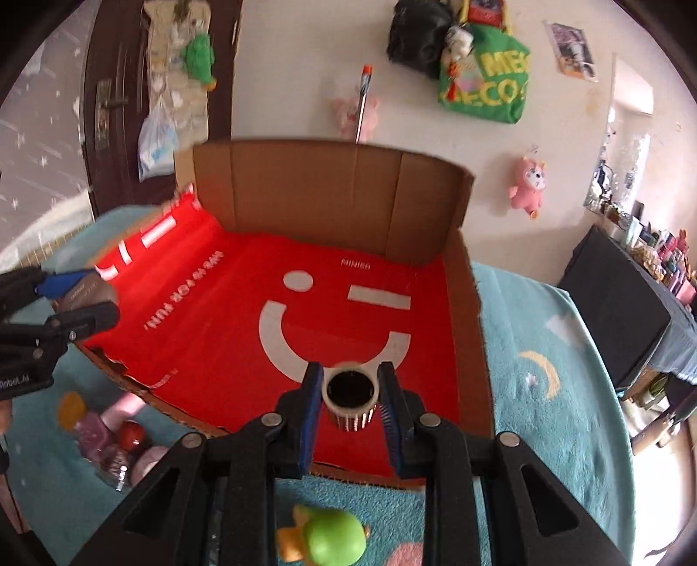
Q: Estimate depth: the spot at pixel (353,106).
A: 831mm
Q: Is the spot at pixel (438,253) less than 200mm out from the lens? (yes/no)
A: no
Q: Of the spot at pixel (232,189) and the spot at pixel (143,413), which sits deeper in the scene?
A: the spot at pixel (232,189)
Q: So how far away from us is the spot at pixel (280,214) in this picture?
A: 322mm
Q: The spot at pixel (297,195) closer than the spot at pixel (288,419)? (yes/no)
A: no
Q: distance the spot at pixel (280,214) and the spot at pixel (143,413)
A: 274mm
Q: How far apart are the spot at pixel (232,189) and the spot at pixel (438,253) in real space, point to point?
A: 279mm
